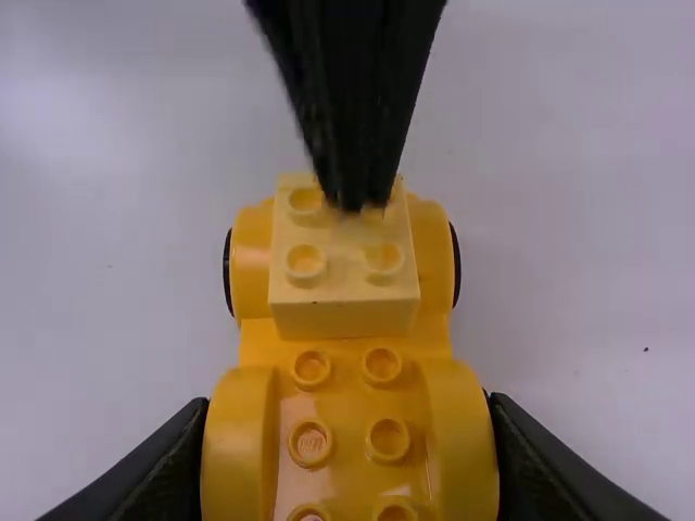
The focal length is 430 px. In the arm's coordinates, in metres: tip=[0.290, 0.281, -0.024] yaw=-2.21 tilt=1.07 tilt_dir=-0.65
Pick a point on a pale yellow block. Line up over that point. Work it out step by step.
Pale yellow block: pixel (343, 270)
Spot straight below the gripper: (351, 421)
Gap right in the image ≈ -0.001 m
Gap up in the image ≈ 0.024 m
Image right, in the arm's axes = (cos(yaw), sin(yaw)) = (cos(-2.21), sin(-2.21)) = (-0.597, -0.803)
Image up, in the arm's axes = (-sin(yaw), cos(yaw)) = (0.803, -0.597)
Move = gap right × image right + gap up × image up = -0.001 × (-0.597, -0.803) + 0.024 × (0.803, -0.597) = (0.020, -0.014) m
New position = tip + move = (0.290, 0.281) + (0.020, -0.014) = (0.310, 0.267) m
Distance to move = √(0.020² + (-0.014)²) = 0.024 m
Lined up before moving (within 0.02 m)? 0.024 ≥ 0.02, so no
